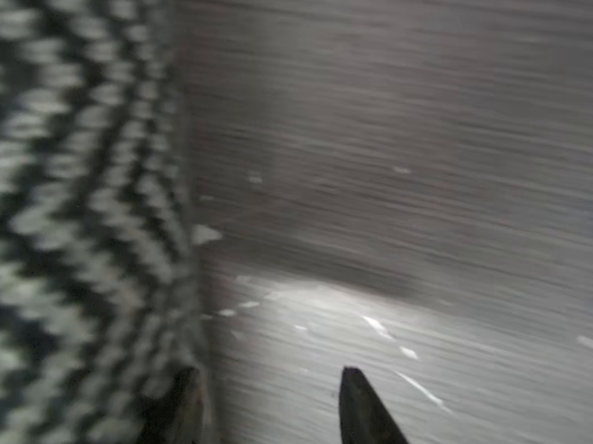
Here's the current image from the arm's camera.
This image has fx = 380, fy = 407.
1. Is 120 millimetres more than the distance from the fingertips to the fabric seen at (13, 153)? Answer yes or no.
yes
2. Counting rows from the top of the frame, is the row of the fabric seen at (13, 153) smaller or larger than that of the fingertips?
smaller
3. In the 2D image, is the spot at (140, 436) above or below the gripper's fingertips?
below
